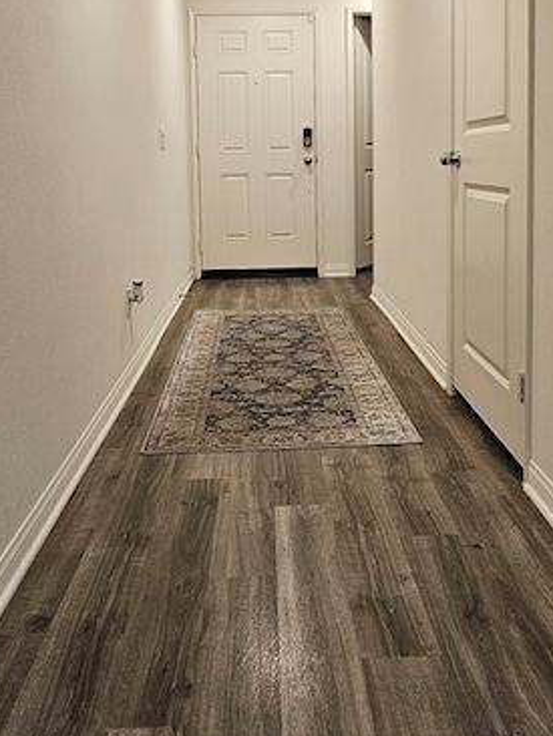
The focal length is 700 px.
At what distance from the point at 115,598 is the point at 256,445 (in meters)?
0.80

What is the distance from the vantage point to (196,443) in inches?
93.5

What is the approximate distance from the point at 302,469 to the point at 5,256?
1064 millimetres

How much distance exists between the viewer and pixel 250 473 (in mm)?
2153

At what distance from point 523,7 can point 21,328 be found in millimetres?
1508

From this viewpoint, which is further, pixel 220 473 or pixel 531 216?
pixel 220 473

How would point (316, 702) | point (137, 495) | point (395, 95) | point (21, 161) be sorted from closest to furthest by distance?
point (316, 702) < point (21, 161) < point (137, 495) < point (395, 95)

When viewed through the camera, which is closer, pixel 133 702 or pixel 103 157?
pixel 133 702

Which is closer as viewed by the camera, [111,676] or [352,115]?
[111,676]

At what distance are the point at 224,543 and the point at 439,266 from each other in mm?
1532

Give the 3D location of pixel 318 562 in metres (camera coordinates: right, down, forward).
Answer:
(0.10, 0.40, 1.71)

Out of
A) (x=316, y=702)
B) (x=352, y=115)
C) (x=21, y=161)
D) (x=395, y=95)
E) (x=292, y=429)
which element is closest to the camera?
(x=316, y=702)

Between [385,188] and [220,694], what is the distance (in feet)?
10.7

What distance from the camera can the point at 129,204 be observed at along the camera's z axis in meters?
2.93

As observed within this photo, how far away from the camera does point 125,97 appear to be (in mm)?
2795

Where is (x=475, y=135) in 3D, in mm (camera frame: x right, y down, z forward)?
(669, -784, 2204)

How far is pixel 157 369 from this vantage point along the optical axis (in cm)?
323

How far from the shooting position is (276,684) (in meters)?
1.36

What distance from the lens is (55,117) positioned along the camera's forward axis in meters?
1.82

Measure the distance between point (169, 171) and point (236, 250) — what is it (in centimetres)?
134

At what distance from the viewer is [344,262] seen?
5451mm

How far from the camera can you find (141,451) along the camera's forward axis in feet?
7.66

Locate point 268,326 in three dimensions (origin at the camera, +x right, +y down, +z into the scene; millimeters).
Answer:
(-40, -271, 3932)
